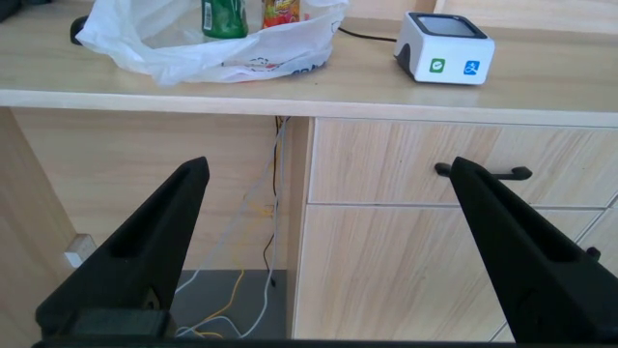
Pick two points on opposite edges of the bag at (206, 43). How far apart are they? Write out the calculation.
Real size ≈ 28.9 cm
Endpoints: (82, 43), (331, 43)
Size in the image = 331 - 82 = 249 px
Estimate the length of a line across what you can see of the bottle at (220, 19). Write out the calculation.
Real size ≈ 6.2 cm
Endpoints: (203, 19), (246, 19)
Size in the image = 246 - 203 = 43 px
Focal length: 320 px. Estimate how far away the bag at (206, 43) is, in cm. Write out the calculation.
Distance from the camera = focal length · real size / size in the image = 320 · 28.9 / 249 = 37.1 cm
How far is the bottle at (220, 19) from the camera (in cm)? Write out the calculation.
Distance from the camera = focal length · real size / size in the image = 320 · 6.2 / 43 = 46.1 cm
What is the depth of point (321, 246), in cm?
51.7
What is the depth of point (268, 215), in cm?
108.6
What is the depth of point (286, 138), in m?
0.878
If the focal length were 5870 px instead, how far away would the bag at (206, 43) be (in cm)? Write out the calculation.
Distance from the camera = focal length · real size / size in the image = 5870 · 28.9 / 249 = 681.3 cm
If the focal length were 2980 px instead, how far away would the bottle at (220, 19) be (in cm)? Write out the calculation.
Distance from the camera = focal length · real size / size in the image = 2980 · 6.2 / 43 = 429.7 cm
